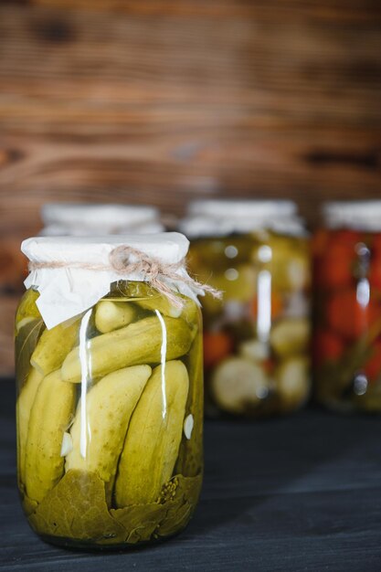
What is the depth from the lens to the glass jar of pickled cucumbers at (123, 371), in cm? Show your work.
Edge pixels: (113, 236), (103, 548)
Real size across the line of sight: about 24.4 cm
Apparent size = sqrt((113 - 103)^2 + (548 - 236)^2) = 312 px
Focal length: about 810 px
Depth = focal length * real size / apparent size = 810 * 24.4 / 312 = 63.3 cm
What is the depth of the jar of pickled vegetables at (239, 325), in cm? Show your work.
Edge pixels: (246, 199), (244, 415)
Real size across the line of sight: about 27.2 cm
Apparent size = sqrt((246 - 244)^2 + (415 - 199)^2) = 216 px
Depth = focal length * real size / apparent size = 810 * 27.2 / 216 = 102.0 cm
